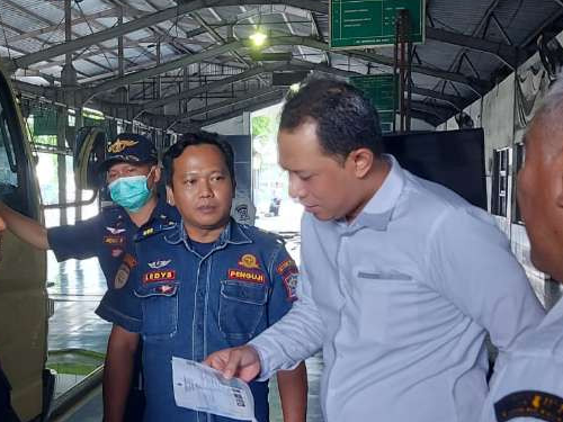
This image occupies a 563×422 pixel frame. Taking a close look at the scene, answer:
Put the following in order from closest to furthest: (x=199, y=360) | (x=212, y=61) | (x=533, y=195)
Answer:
1. (x=533, y=195)
2. (x=199, y=360)
3. (x=212, y=61)

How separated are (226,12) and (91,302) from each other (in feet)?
26.7

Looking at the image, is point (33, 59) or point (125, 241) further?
point (33, 59)

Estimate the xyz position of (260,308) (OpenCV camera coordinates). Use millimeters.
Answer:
(-62, 282, 2353)

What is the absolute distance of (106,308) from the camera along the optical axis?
2547 millimetres

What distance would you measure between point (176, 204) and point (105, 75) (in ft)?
63.9

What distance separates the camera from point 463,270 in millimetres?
1732

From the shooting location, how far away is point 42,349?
3.59m

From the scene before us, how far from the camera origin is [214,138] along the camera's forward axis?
2.43 metres

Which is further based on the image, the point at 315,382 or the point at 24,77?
the point at 24,77

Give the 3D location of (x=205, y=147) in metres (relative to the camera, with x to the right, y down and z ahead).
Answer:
(-0.22, -0.18, 2.37)

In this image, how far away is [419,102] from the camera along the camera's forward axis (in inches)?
972

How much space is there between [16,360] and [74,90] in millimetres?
13983

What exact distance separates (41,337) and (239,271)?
5.32 feet

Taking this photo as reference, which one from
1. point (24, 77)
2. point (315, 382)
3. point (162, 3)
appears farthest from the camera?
point (24, 77)

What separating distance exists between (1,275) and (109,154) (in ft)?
2.30

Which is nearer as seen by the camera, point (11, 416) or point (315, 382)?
point (11, 416)

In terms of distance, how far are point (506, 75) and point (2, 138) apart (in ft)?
47.7

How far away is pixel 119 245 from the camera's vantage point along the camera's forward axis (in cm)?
271

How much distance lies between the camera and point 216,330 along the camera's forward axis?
2.28 meters

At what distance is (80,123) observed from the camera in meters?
17.2

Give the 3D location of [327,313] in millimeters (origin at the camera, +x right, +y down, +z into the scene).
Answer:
(110, 254, 2046)

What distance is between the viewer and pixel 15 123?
340cm
